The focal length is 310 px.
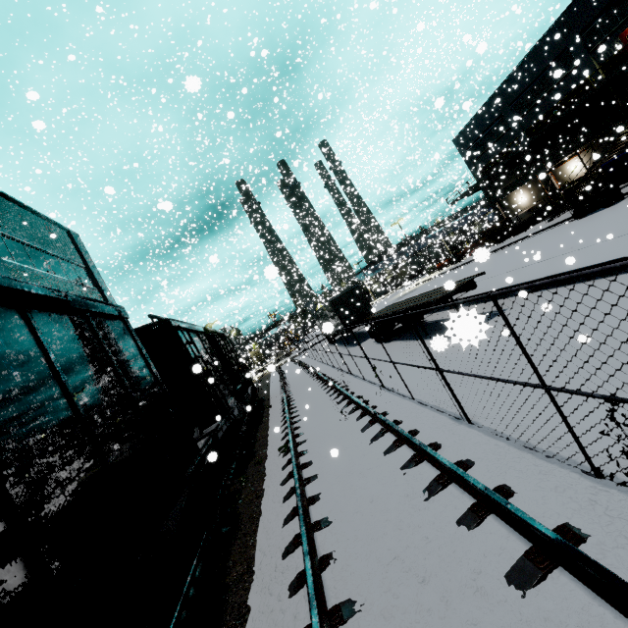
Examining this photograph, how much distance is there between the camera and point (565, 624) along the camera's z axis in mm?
2125

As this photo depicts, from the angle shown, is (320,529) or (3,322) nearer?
(3,322)

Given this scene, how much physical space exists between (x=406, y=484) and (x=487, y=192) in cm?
4778

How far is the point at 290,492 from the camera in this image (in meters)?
5.92

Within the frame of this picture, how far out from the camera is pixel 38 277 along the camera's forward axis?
1398 centimetres

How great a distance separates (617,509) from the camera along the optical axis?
2.63m

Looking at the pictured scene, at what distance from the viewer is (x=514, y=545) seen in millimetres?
2803

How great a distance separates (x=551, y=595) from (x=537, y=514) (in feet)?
2.45

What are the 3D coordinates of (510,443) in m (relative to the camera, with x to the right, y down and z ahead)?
(2.56, 1.68, 4.08)

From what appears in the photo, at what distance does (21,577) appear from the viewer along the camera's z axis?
7.61ft

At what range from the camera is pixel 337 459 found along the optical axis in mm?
6348

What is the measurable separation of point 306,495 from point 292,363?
28.0m

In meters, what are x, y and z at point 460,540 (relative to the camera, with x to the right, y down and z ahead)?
(1.47, 2.27, 3.15)

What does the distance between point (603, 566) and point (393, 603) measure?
5.66 ft

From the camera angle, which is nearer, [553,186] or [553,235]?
[553,235]

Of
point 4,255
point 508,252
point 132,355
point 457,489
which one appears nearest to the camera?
point 457,489

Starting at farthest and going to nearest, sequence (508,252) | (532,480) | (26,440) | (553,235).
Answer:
(508,252), (553,235), (532,480), (26,440)

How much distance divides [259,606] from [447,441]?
10.9ft

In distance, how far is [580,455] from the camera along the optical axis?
3398 mm

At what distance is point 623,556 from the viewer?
2273 millimetres

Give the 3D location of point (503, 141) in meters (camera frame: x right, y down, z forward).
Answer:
(22.37, -20.29, 37.00)

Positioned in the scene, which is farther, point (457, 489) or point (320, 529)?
point (320, 529)

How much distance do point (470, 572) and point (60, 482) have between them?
392cm
